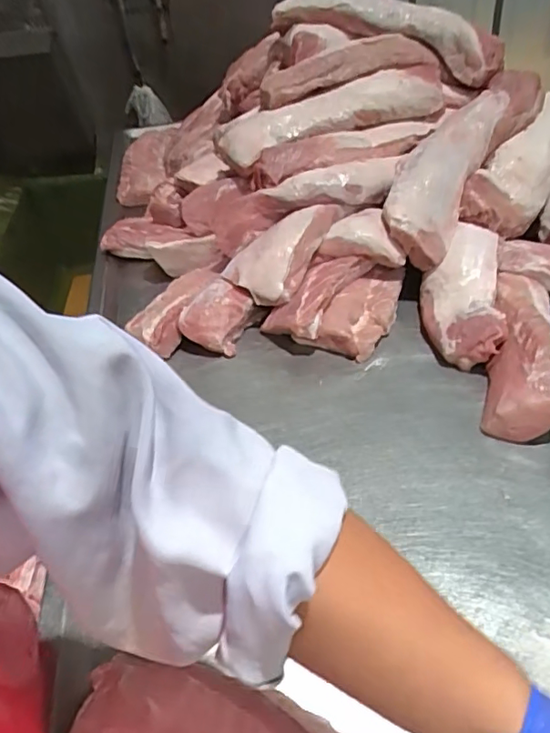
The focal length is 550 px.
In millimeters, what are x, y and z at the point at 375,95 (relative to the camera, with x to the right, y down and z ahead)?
(183, -495, 996)

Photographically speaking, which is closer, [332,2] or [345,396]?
[345,396]

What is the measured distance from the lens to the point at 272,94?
974 millimetres

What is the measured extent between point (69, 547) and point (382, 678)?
0.159 meters

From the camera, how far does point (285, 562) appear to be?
24.3cm

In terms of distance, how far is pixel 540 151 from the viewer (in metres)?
1.027

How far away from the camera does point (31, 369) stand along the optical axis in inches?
9.73

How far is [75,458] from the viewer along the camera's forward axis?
0.811ft

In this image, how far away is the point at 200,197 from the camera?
3.399 ft

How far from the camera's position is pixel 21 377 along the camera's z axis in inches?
9.51

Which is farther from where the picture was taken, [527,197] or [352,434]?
[527,197]

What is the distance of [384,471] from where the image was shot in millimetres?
688

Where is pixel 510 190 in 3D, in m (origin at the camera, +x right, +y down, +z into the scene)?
(0.429, -0.321, 0.997)

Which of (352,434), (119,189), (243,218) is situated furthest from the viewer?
(119,189)

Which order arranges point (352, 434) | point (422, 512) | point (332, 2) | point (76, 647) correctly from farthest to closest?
point (332, 2) > point (352, 434) > point (422, 512) > point (76, 647)

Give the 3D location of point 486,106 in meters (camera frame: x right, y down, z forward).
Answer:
(0.405, -0.497, 1.045)

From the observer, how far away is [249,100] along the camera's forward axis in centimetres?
115.1

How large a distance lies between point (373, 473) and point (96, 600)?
0.455 meters

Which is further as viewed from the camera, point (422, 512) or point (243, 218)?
point (243, 218)

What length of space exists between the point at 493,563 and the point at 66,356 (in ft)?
1.698

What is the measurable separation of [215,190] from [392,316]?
0.411m

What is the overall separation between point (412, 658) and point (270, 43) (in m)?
1.207

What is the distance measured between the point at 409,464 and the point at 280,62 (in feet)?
2.769
